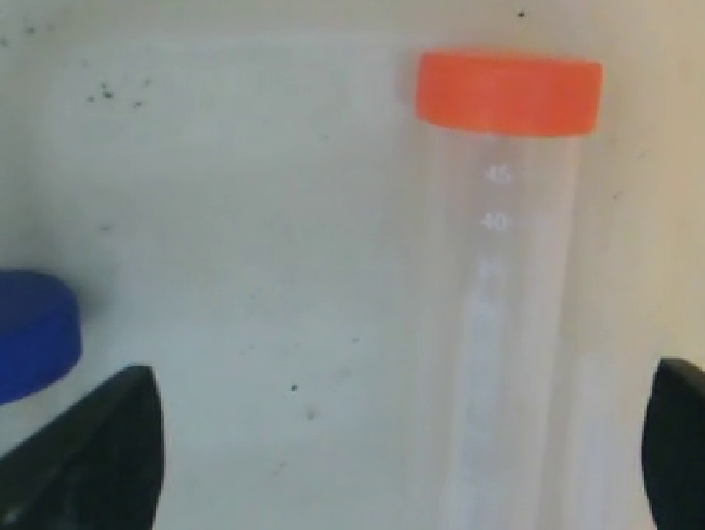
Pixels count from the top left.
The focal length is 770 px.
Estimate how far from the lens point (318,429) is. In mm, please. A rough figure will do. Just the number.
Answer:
179
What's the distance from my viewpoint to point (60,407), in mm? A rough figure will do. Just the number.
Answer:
173
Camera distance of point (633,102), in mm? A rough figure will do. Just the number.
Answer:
153
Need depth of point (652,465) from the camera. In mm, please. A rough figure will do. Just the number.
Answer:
121
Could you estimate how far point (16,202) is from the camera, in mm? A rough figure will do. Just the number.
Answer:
159
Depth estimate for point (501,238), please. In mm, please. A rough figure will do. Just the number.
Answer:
167
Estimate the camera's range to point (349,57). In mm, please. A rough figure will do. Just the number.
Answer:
154
